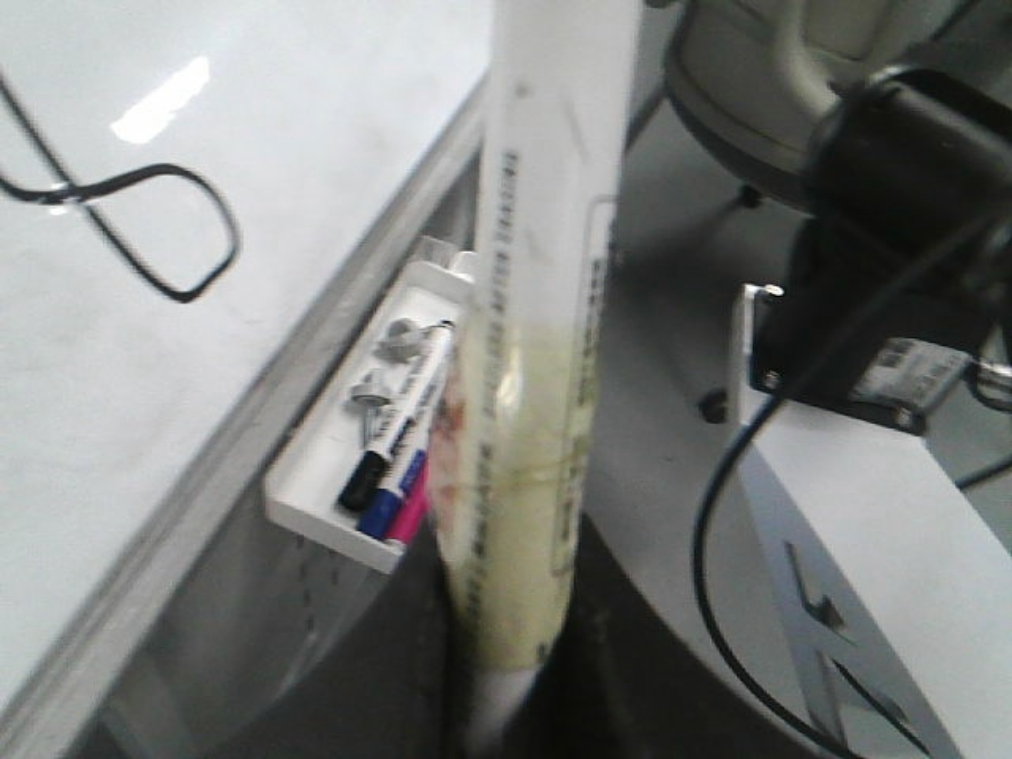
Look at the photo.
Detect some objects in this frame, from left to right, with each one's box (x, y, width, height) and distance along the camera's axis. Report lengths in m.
1. white tray: [264, 253, 209, 321]; 0.419 m
2. silver metal knob: [349, 368, 43, 79]; 0.448 m
3. pink marker: [386, 462, 44, 85]; 0.407 m

